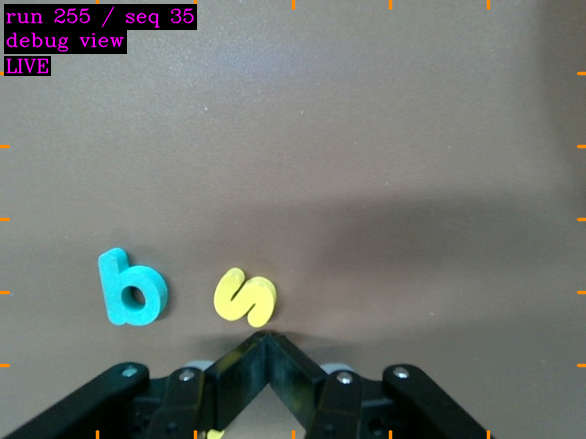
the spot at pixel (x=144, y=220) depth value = 146 mm
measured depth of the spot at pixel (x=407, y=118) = 129 mm
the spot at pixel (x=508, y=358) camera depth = 145 mm
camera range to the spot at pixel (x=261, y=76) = 130 mm
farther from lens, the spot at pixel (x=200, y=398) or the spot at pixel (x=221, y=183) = the spot at pixel (x=221, y=183)
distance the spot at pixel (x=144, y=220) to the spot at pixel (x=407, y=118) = 112 mm
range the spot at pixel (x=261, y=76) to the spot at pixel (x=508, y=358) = 150 mm
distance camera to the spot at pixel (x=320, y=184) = 137 mm
